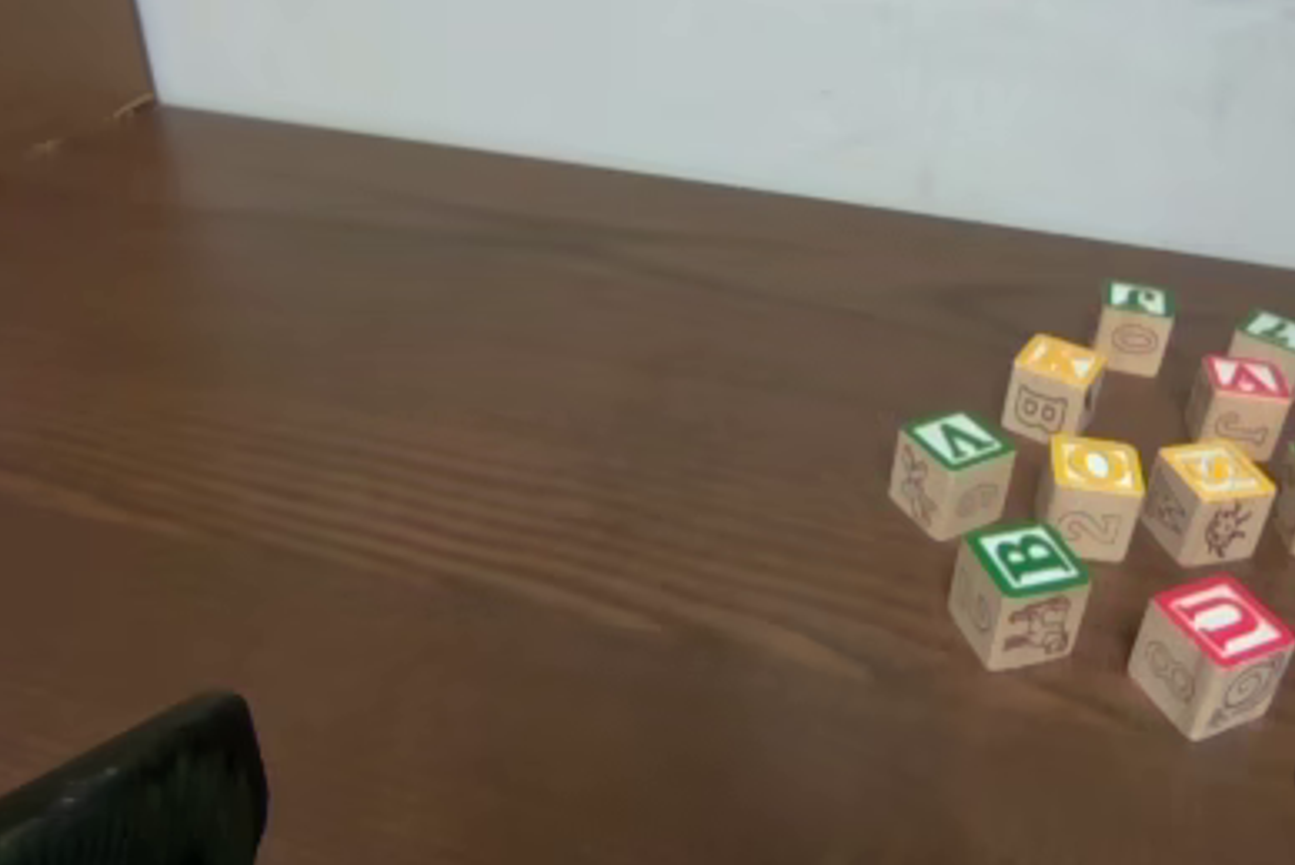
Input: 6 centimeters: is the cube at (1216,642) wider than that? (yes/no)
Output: no
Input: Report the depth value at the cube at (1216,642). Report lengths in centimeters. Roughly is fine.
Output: approx. 30 centimeters
